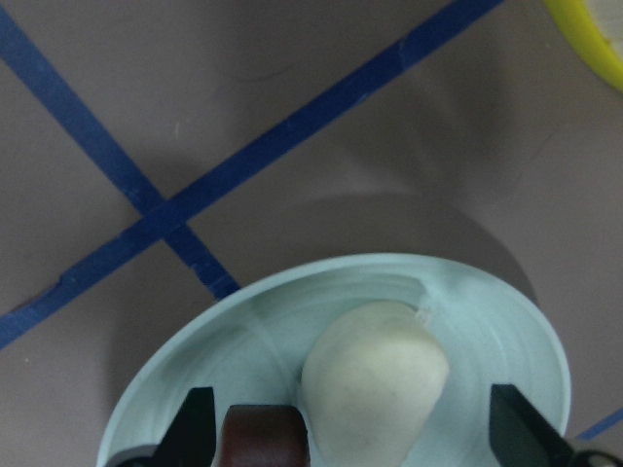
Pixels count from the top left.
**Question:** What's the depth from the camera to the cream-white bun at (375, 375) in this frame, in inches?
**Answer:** 6.1 inches

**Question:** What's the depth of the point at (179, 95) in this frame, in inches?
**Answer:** 5.6 inches

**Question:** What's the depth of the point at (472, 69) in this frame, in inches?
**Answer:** 6.2 inches

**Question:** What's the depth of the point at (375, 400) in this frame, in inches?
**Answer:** 6.1 inches

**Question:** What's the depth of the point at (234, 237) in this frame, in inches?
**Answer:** 6.5 inches

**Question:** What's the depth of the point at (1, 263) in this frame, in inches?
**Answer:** 6.0 inches

